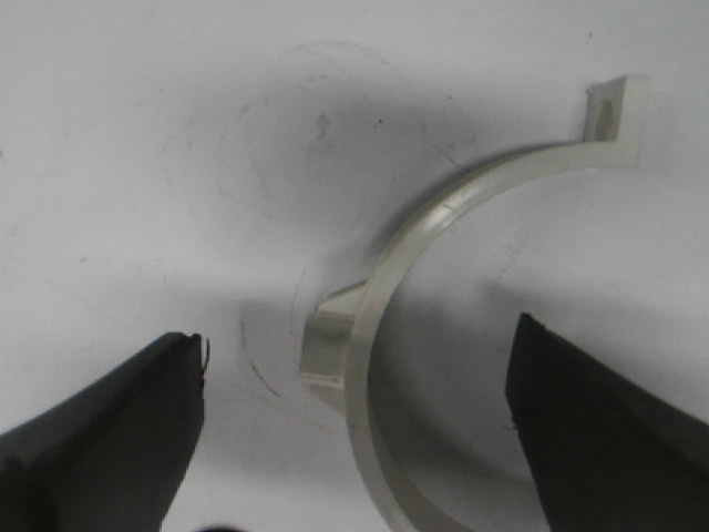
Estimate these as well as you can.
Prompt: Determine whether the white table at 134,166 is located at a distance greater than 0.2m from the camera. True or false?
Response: false

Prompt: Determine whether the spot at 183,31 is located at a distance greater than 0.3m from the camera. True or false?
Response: false

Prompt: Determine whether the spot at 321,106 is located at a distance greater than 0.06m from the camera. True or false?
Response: true

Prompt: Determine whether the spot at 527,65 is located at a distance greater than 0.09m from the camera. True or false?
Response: true

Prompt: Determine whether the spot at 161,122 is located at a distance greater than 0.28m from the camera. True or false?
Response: false

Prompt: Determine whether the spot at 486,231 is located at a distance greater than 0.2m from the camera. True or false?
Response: false

